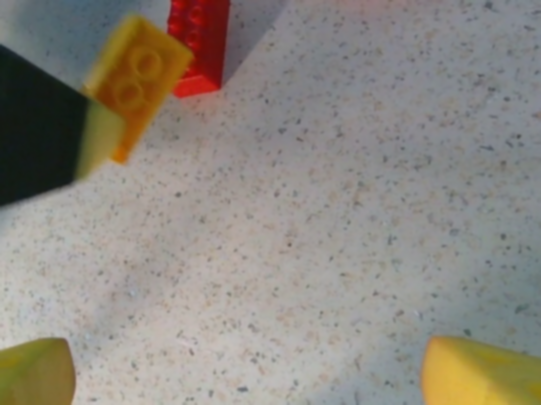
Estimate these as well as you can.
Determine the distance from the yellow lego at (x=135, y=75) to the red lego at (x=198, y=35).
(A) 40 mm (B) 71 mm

(B)

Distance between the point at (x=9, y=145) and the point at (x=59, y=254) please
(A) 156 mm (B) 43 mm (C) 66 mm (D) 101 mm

(A)

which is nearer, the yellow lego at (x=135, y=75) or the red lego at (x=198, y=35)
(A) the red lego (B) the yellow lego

(B)

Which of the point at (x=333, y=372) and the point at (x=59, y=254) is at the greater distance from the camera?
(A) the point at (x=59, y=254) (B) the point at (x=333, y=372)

(A)

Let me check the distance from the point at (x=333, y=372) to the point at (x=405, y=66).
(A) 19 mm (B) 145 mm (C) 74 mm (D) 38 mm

(B)

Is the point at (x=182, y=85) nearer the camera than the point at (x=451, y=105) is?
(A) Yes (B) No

(B)

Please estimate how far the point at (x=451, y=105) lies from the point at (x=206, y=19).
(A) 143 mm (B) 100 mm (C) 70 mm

(A)

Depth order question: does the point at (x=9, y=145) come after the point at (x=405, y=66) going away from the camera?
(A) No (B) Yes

(A)

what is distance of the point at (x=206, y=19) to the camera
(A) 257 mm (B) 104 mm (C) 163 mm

(A)

